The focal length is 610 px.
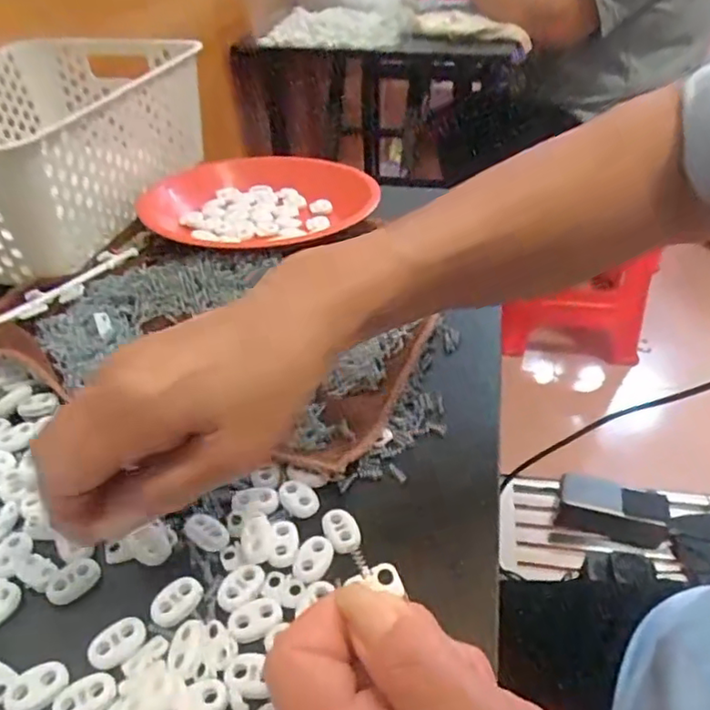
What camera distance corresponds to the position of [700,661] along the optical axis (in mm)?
296

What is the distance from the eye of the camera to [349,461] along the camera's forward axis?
309mm

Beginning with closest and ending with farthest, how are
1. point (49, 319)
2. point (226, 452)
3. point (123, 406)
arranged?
point (123, 406)
point (226, 452)
point (49, 319)

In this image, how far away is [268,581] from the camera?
0.872 ft

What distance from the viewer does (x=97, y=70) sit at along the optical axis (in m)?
0.738

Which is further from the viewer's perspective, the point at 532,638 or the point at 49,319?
the point at 532,638

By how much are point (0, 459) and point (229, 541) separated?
0.141 metres

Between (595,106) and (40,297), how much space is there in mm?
1156

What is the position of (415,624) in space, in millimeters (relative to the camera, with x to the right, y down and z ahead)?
(18, 78, 176)

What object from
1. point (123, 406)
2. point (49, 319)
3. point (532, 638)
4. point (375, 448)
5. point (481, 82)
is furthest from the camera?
point (481, 82)

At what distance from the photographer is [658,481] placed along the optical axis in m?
0.850

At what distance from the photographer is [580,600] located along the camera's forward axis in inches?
26.55

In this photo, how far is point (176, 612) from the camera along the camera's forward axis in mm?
255

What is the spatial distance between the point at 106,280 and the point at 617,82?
3.707 feet

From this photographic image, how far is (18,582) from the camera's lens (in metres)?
0.269

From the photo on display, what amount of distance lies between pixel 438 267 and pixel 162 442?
0.438 feet

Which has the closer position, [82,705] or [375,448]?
[82,705]

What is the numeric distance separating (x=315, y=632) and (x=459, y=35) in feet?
3.934

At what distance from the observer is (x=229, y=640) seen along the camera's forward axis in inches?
9.52

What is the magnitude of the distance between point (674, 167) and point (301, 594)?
26.2 centimetres

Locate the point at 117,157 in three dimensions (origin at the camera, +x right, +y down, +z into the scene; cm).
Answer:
(-30.8, -25.6, 78.8)

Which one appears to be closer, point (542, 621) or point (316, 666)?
point (316, 666)

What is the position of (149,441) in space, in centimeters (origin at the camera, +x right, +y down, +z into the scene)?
(-7.4, 3.1, 22.0)
